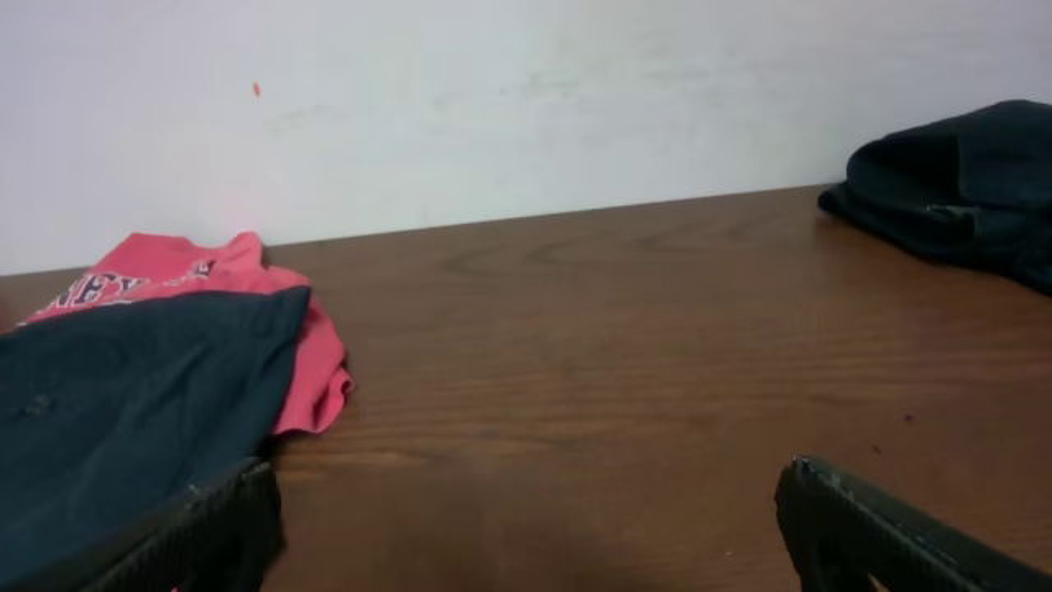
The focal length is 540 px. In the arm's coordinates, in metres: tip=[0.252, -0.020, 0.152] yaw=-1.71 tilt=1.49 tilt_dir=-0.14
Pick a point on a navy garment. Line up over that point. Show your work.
Navy garment: at (143, 383)
Going straight down, the gripper lands: below the image
Offset right in the image ≈ -0.252 m
Offset up in the image ≈ 0.194 m
Image right, in the arm's axes = (cos(yaw), sin(yaw)) = (cos(-1.71), sin(-1.71)) = (-0.139, -0.990)
Image up, in the arm's axes = (-sin(yaw), cos(yaw)) = (0.990, -0.139)
Move = offset right × image right + offset up × image up = -0.252 × (-0.139, -0.990) + 0.194 × (0.990, -0.139) = (0.227, 0.223) m
New position = tip + move = (0.252, -0.020) + (0.227, 0.223) = (0.479, 0.203) m
Length of the move = √(0.227² + 0.223²) = 0.318 m
Lined up before moving (within 0.02 m)? 0.318 ≥ 0.02, so no
